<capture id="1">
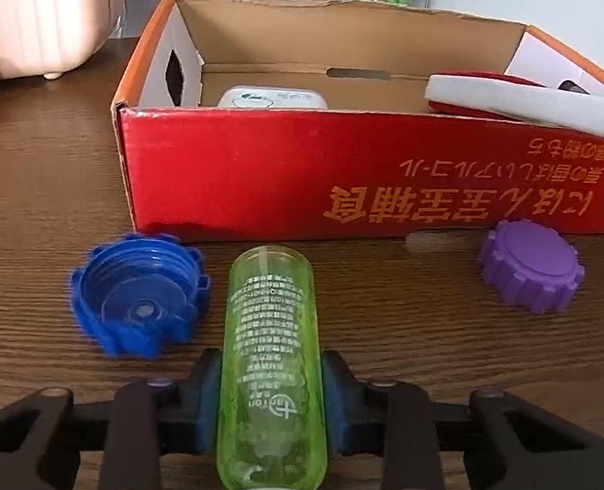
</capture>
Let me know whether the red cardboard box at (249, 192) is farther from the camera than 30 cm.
No.
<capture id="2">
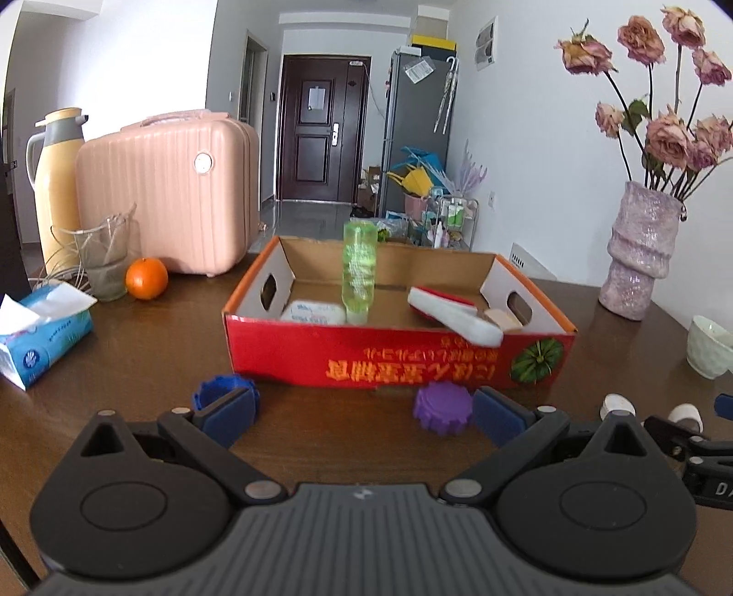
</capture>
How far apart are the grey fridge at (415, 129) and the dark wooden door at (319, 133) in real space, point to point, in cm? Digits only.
199.9
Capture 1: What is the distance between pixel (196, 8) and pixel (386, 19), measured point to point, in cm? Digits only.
15.7
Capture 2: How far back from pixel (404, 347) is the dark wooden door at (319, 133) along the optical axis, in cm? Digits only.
387.6
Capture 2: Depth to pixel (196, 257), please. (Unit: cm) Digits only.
45.5
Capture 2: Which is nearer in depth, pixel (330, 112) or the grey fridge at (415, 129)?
grey fridge at (415, 129)
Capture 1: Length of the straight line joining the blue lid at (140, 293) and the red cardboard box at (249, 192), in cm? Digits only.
6.2
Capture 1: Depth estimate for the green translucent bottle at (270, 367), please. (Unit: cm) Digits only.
12.9
